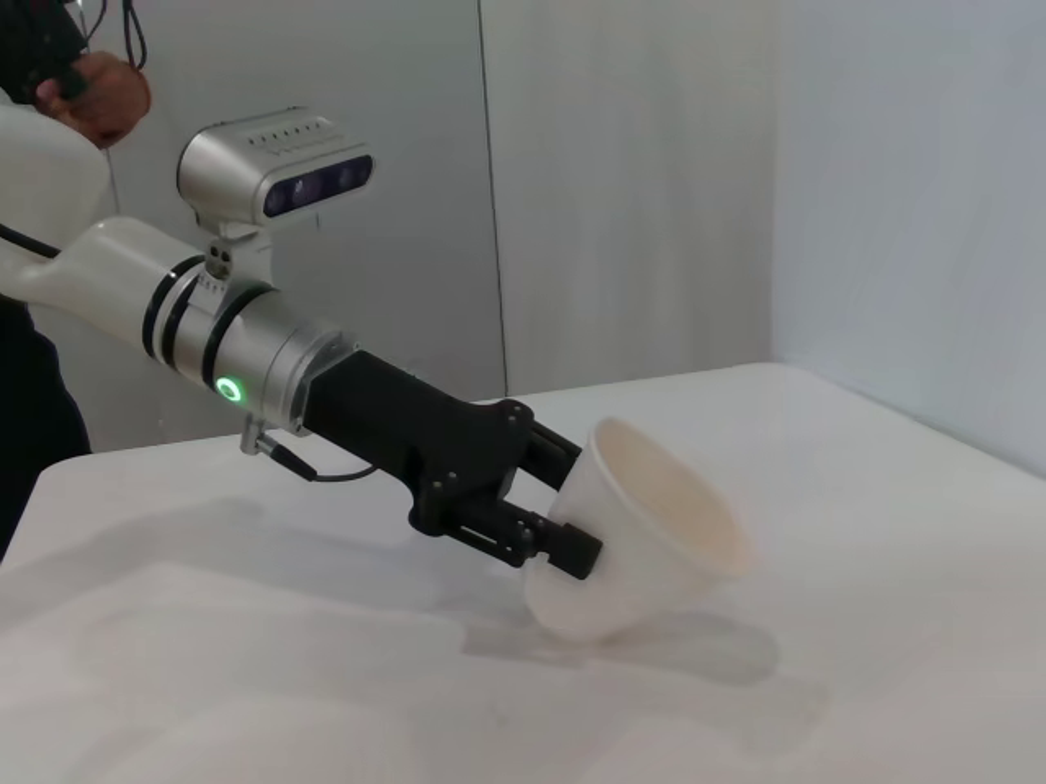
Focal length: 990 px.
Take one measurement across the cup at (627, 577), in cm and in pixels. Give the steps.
True size ~ 8.9 cm
Opposite edges: (595, 639), (687, 464)
Size in the image = sqrt((687 - 595)**2 + (639 - 464)**2) = 198 px
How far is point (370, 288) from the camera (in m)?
1.749
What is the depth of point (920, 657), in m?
0.425
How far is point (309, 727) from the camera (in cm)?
39.6
